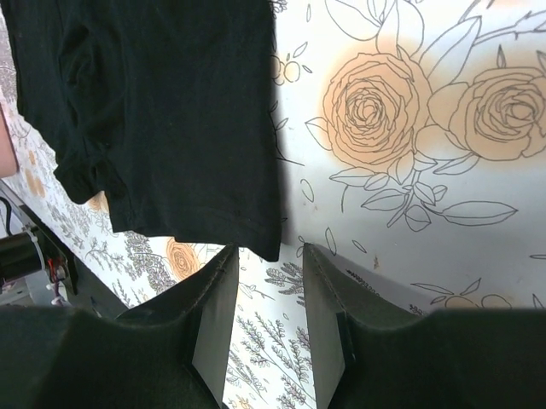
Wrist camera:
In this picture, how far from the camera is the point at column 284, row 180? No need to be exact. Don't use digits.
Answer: One hundred fifty-five millimetres
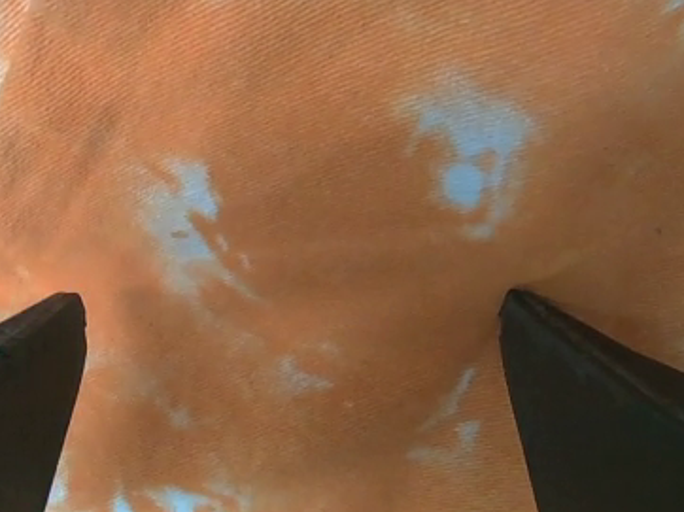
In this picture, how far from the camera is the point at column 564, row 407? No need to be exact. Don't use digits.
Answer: One hundred nineteen millimetres
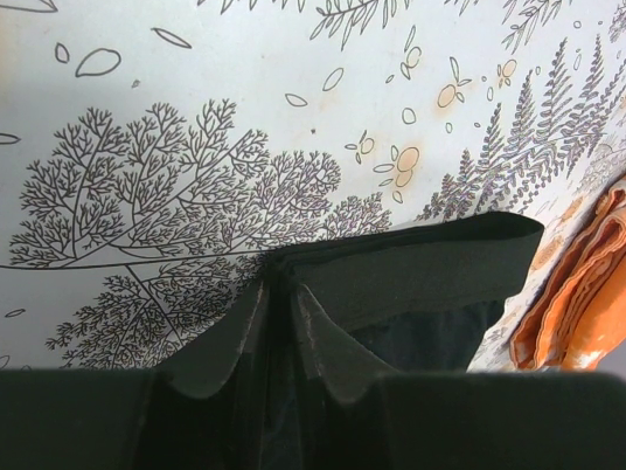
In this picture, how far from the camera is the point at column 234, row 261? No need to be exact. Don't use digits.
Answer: One hundred thirty-four millimetres
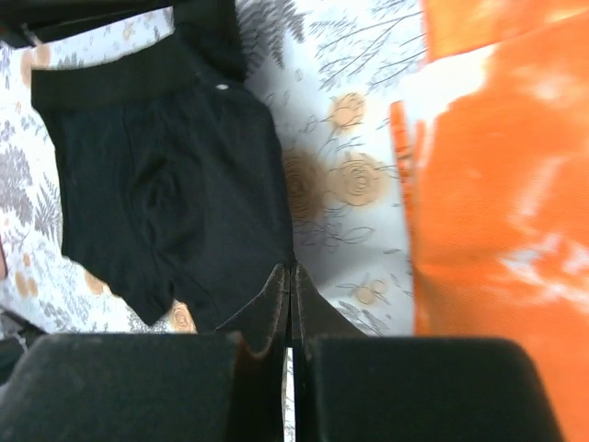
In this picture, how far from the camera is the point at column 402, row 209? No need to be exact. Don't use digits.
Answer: One hundred ninety-four millimetres
